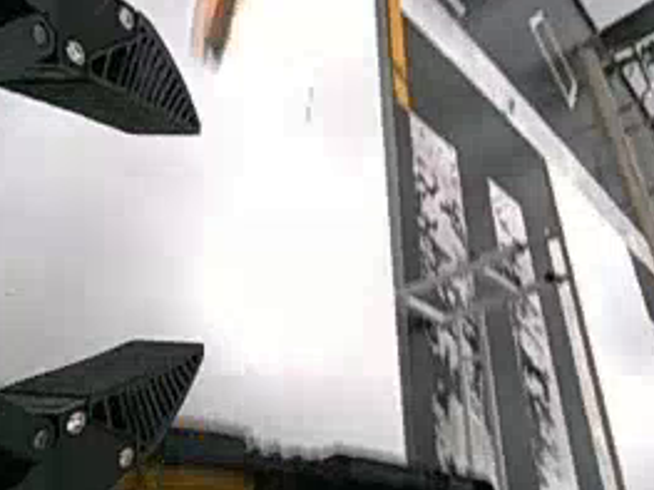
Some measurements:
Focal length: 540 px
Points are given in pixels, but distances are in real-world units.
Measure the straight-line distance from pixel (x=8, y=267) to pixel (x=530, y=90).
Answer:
4.67 meters.
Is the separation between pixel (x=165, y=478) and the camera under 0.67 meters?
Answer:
Yes.
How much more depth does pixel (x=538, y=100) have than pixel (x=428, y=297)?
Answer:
2.38 meters.
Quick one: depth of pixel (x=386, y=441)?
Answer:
0.52 meters.
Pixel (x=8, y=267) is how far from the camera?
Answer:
0.35 meters.
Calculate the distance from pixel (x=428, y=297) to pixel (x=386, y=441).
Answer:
1.60 meters.
